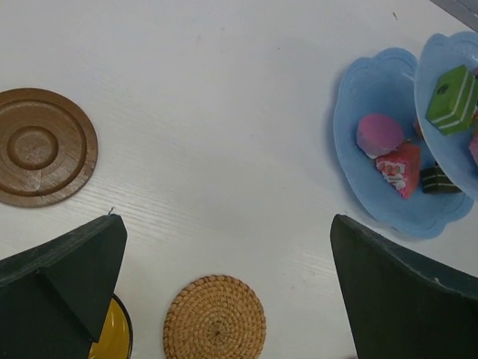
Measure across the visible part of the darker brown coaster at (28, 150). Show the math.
Real size ≈ 10.8 cm
Edges: (28, 89), (28, 206)
Size in the image = 206 − 89 = 117 px
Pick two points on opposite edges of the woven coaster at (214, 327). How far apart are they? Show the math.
Real size ≈ 10.6 cm
Edges: (163, 332), (265, 332)
Size in the image = 265 − 163 = 102 px
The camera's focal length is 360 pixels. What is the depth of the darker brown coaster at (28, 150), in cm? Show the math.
Distance = focal length × real size ÷ size in the image = 360 × 10.8 ÷ 117 = 33.2 cm
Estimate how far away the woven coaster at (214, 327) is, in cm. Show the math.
Distance = focal length × real size ÷ size in the image = 360 × 10.6 ÷ 102 = 37.4 cm
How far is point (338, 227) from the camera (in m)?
0.14
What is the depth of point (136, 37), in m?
0.38
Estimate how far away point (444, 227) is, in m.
0.47
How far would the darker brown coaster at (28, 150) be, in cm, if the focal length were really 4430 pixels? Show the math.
Distance = focal length × real size ÷ size in the image = 4430 × 10.8 ÷ 117 = 408.9 cm
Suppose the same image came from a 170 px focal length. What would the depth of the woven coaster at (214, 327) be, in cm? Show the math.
Distance = focal length × real size ÷ size in the image = 170 × 10.6 ÷ 102 = 17.7 cm
